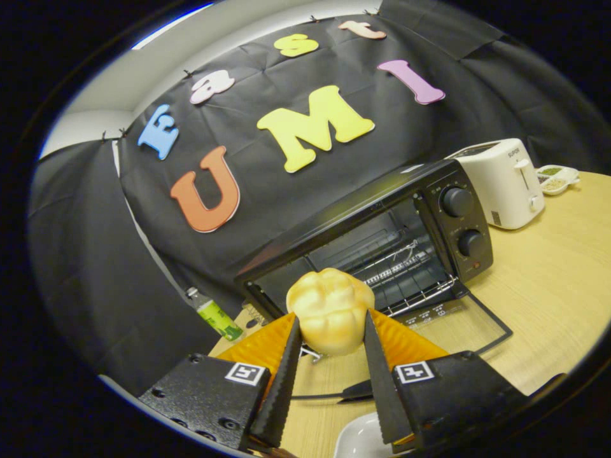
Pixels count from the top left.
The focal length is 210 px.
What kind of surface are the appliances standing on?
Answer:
They are standing on a light, wood-coloured tabletop.
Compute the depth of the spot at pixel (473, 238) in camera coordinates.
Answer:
17.5 centimetres.
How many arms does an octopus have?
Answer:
An octopus has eight arms.
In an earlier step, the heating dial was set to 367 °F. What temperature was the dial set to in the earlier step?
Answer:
367 °F
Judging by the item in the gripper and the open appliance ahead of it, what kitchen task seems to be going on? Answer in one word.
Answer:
Toasting
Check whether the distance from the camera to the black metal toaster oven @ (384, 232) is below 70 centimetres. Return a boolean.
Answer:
True
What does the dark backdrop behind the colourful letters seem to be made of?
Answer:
Black fabric
